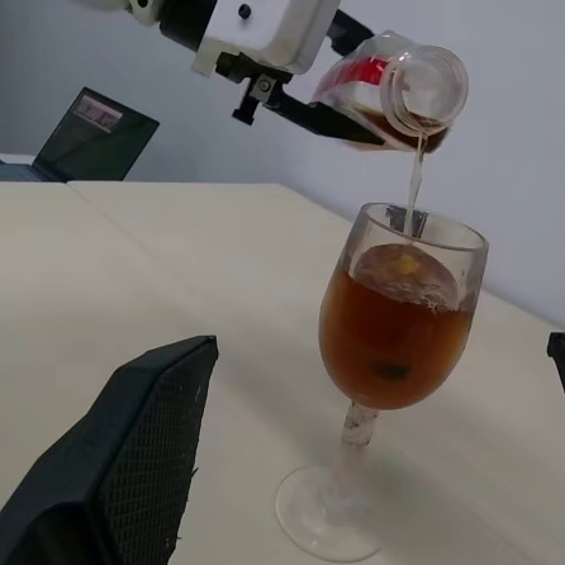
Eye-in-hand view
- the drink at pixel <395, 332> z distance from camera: 208 mm
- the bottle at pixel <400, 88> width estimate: 56 mm
